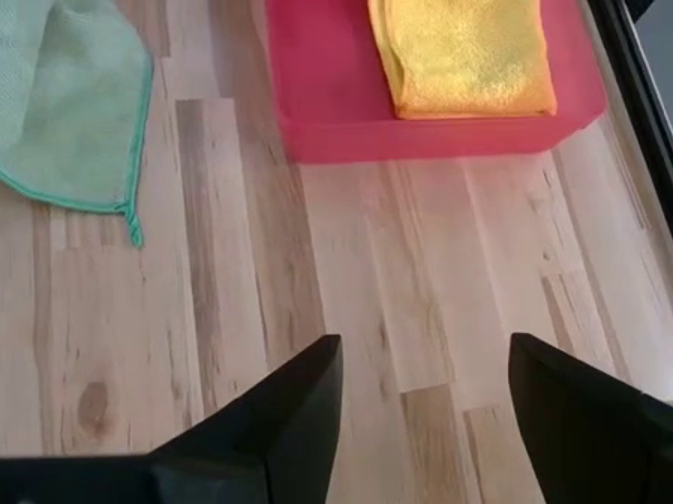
tcp to the yellow towel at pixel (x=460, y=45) along the approach axis, how far
[metres] Answer: 0.371
What left/right and up/down correction puts the yellow towel dead ahead of the jaws, in metres? Answer: 0.054 to the right, then 0.092 up
